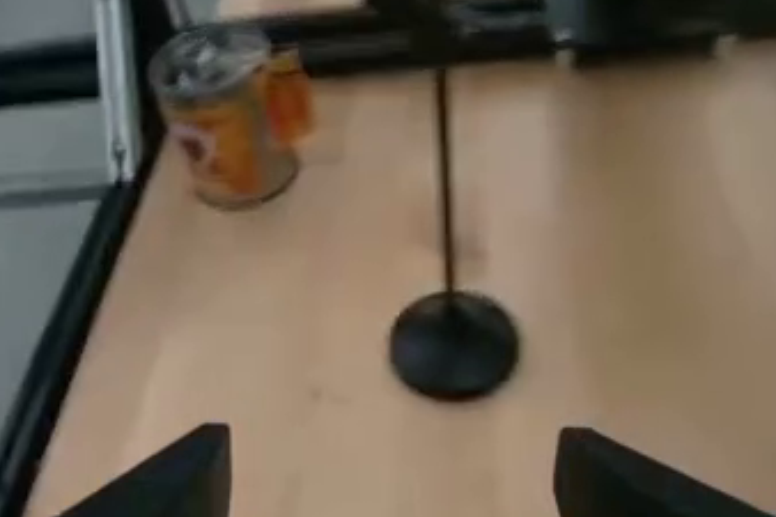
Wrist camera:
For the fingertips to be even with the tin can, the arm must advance 37.5 cm.
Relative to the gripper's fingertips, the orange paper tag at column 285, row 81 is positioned 3.9 cm to the left, 4.0 cm up and 37.4 cm forward.
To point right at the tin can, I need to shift 8.4 cm to the left and 4.8 cm up.
